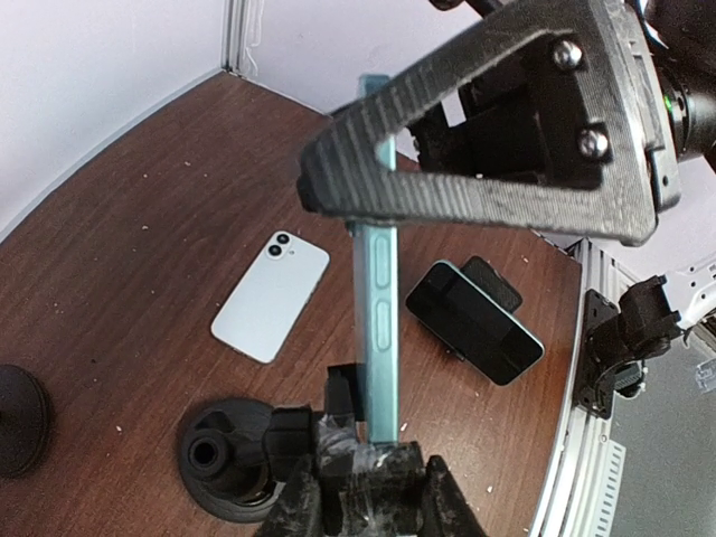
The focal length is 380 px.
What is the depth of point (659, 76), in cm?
9.9
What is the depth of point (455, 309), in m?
0.372
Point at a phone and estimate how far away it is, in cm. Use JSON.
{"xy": [257, 318], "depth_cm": 36.1}
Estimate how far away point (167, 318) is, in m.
0.339
